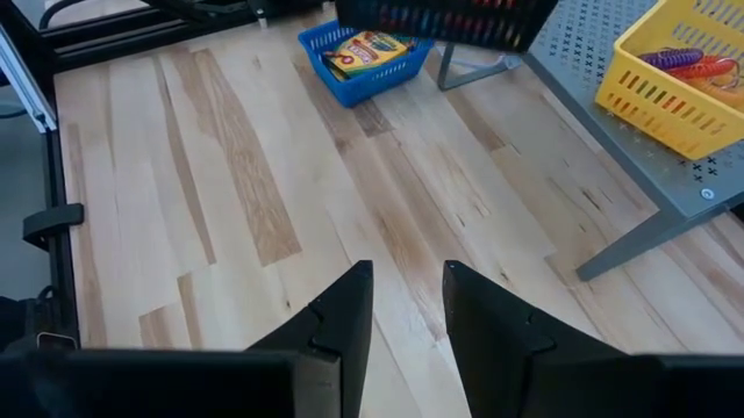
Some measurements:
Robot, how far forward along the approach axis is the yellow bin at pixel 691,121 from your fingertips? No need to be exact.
0.18 metres.

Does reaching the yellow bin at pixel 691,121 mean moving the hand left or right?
Right.

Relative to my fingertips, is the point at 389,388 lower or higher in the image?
Lower.

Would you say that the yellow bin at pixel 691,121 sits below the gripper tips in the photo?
No.

